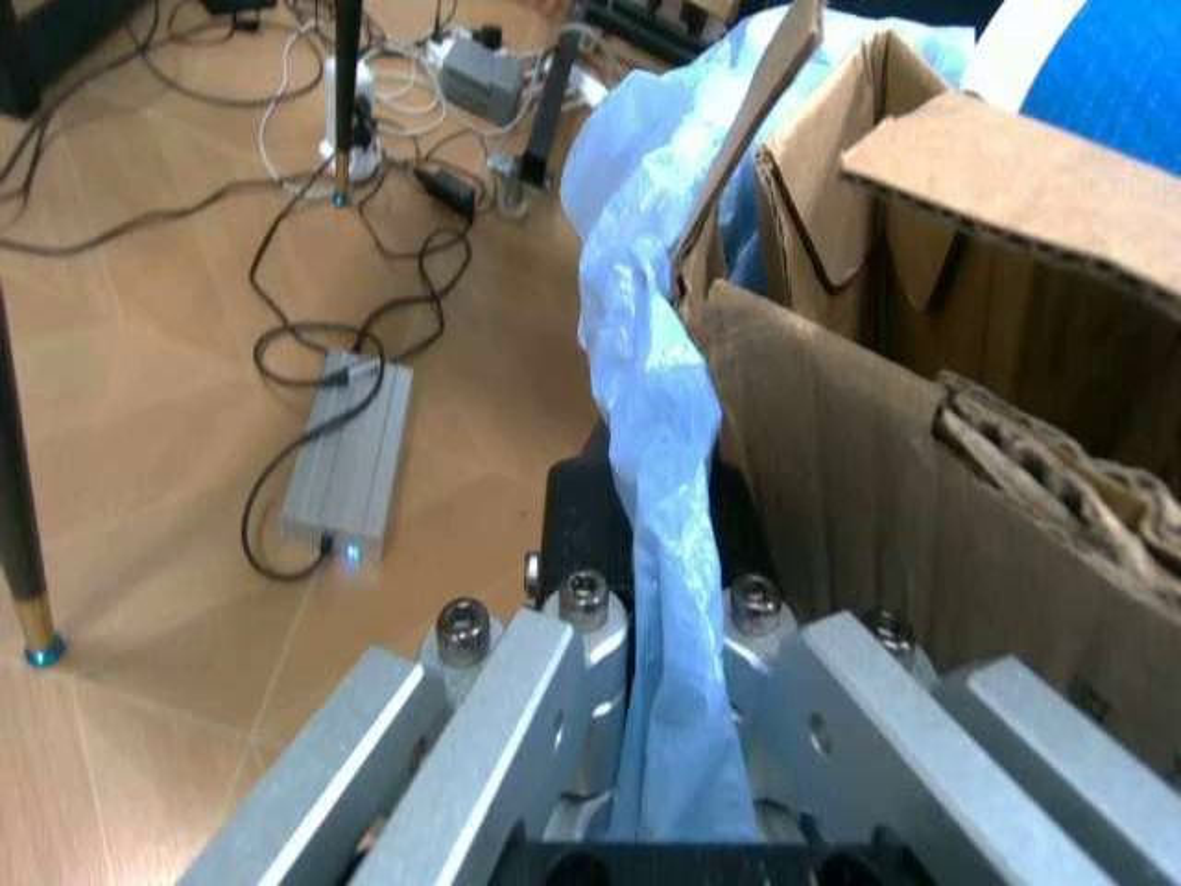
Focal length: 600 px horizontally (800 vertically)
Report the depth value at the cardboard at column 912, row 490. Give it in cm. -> 10.3
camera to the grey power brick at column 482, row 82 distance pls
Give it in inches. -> 55.3
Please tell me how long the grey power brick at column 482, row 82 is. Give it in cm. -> 18.5
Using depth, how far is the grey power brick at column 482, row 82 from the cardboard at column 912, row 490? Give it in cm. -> 149.0
